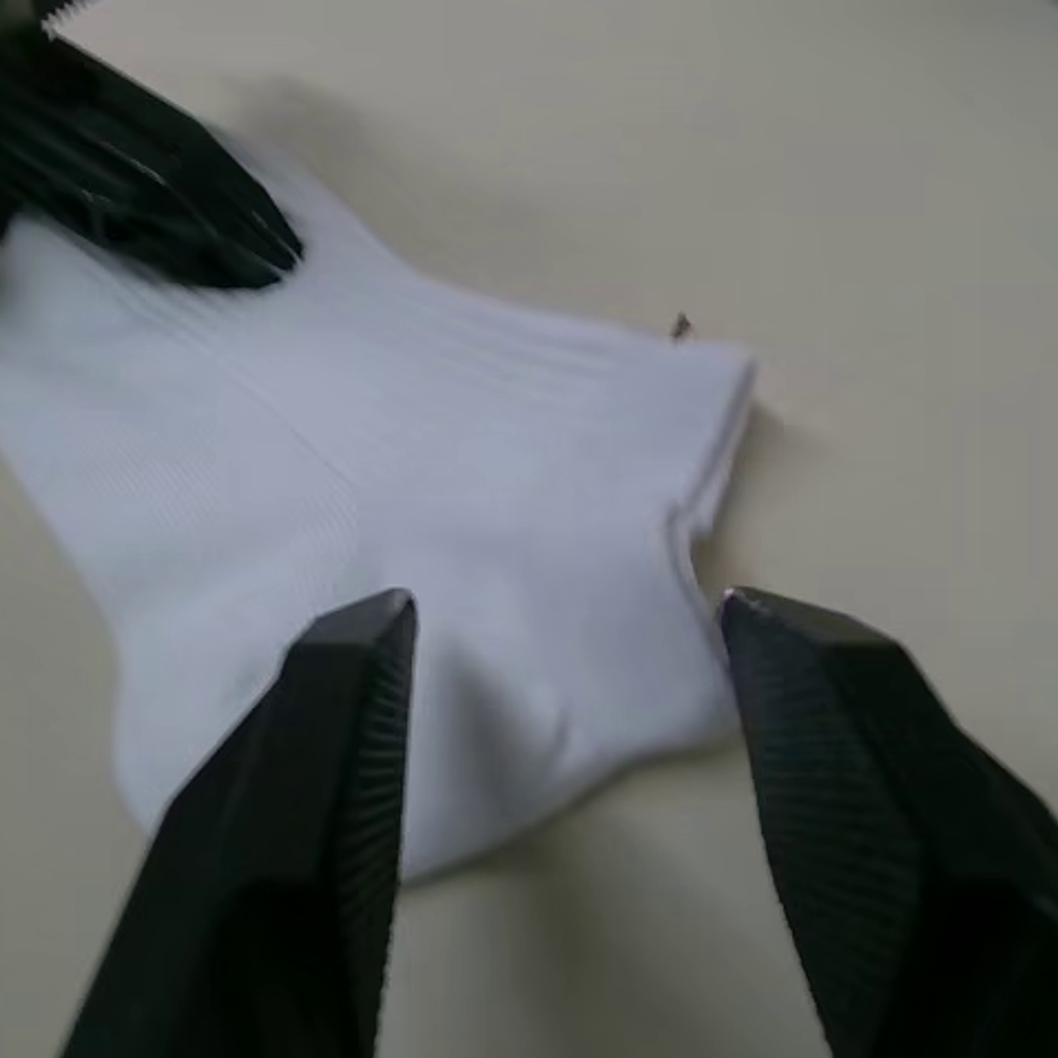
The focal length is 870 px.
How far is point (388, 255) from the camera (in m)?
0.176
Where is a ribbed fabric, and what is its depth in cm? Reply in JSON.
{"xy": [246, 463], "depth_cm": 15.1}
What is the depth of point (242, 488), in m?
0.147
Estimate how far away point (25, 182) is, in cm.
18.1
